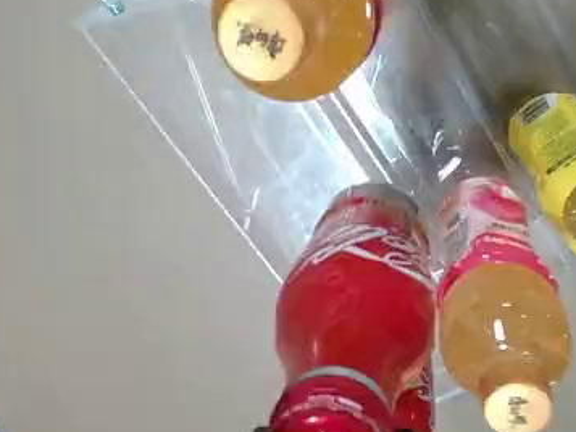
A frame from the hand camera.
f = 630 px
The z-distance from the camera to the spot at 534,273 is 30 centimetres.
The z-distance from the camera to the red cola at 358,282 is 18 centimetres.
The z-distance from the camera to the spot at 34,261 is 64 centimetres.
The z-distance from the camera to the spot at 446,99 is 50 centimetres.
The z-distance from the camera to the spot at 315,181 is 38 centimetres.
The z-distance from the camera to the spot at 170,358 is 65 centimetres.
